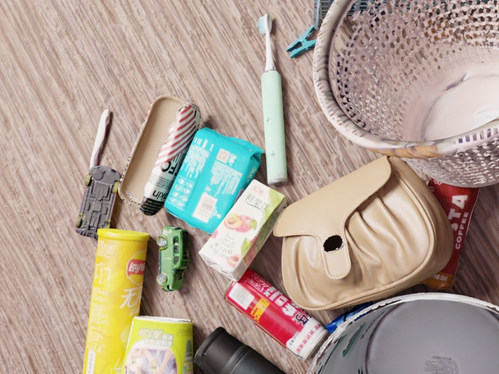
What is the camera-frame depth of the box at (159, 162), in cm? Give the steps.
Edges: (182, 100), (133, 206)
Real size across the view ≈ 15.8 cm
Size in pixels = √((182 - 133)² + (206 - 100)²) = 117 px
Focal length ≈ 580 px
Depth = focal length · real size / size in pixels = 580 · 15.8 / 117 = 78.3 cm
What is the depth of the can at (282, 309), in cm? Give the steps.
Edges: (232, 282), (316, 348)
Real size across the view ≈ 13.6 cm
Size in pixels = √((316 - 232)² + (348 - 282)²) = 107 px
Depth = focal length · real size / size in pixels = 580 · 13.6 / 107 = 73.7 cm
